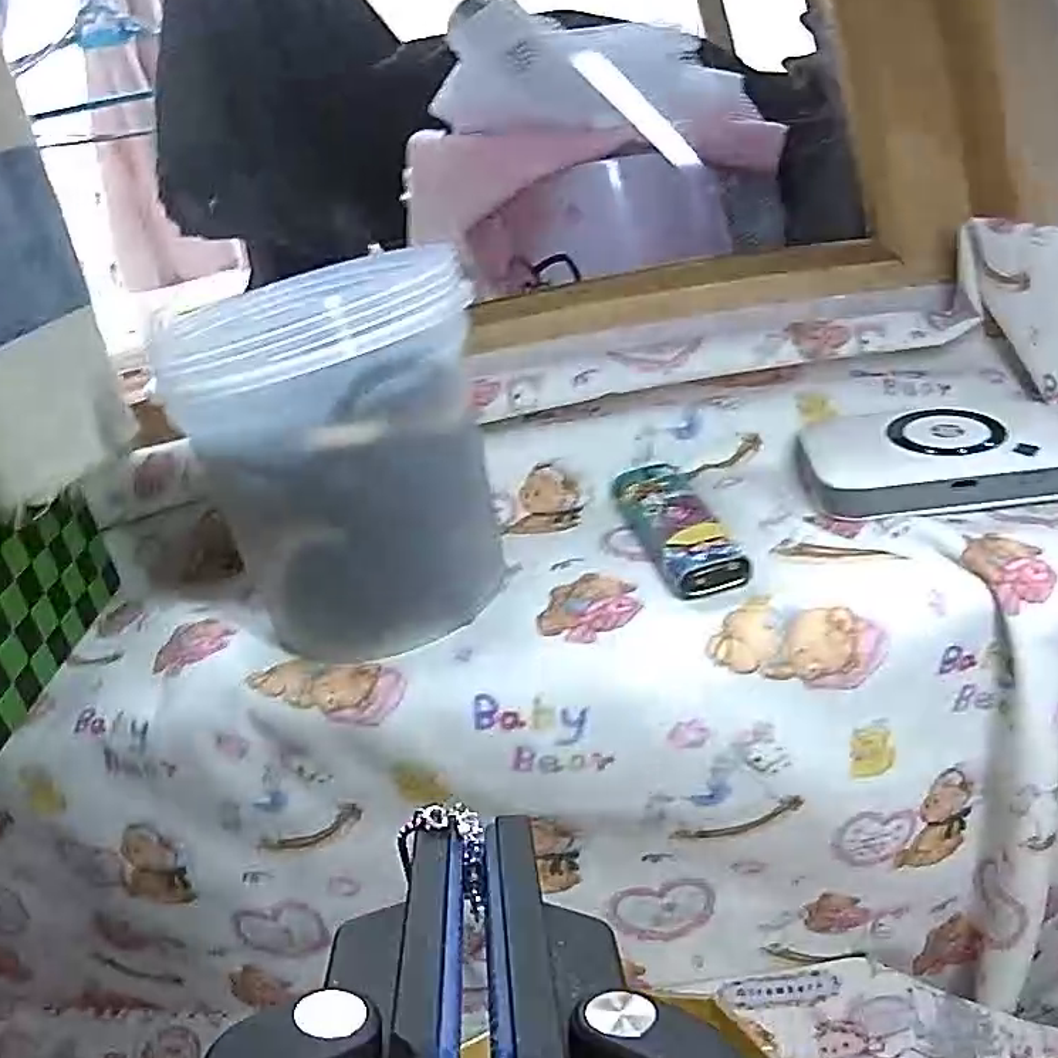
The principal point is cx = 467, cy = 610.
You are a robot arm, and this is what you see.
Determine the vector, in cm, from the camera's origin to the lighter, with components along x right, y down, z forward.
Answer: (6.1, -2.9, 26.0)
